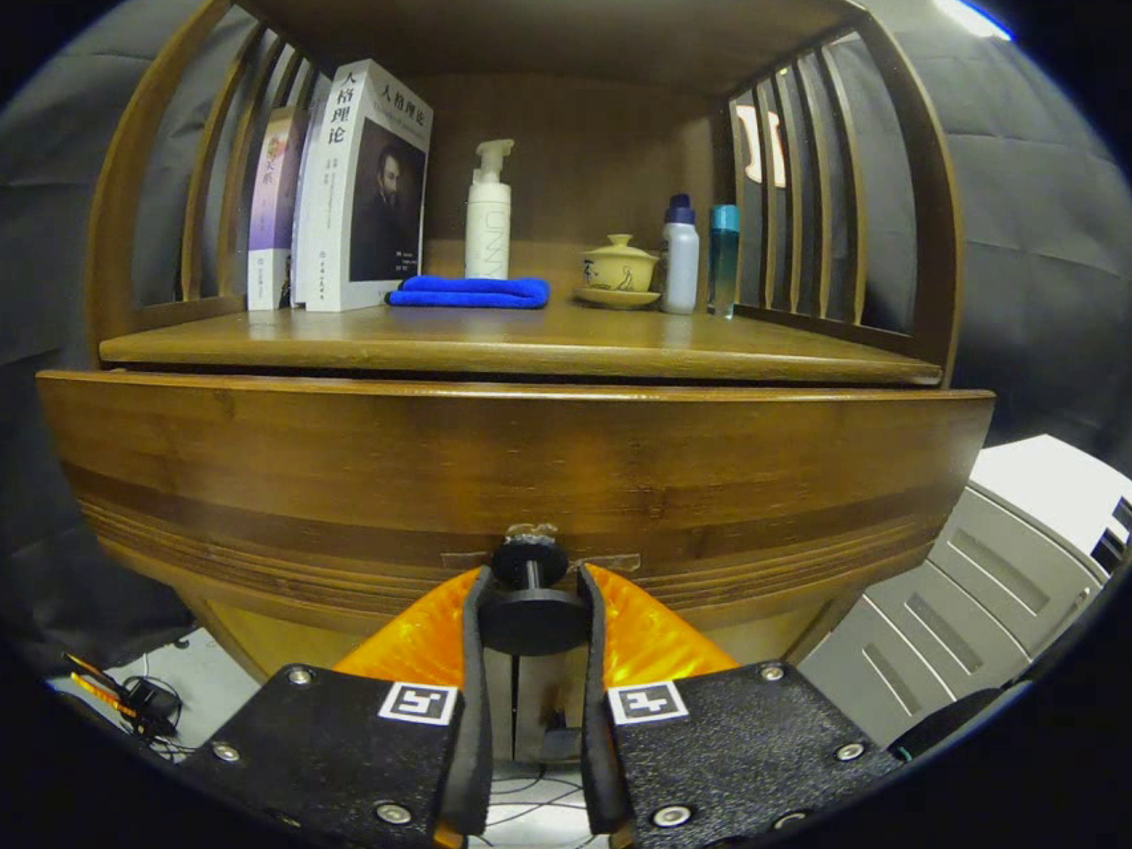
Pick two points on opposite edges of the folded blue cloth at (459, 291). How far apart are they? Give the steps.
Actual span ≈ 13.8 cm
Opposite edges: (392, 291), (548, 293)
Span in pixels = √((548 − 392)² + (293 − 291)²) = 156 px
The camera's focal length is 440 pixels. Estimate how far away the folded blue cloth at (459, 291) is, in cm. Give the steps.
Depth = focal length × actual span ÷ span in pixels = 440 × 13.8 ÷ 156 = 38.9 cm
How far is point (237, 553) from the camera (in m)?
0.159
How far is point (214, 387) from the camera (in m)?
0.139
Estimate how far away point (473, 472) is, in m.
0.152
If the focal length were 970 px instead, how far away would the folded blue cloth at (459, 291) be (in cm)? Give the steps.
Depth = focal length × actual span ÷ span in pixels = 970 × 13.8 ÷ 156 = 85.8 cm
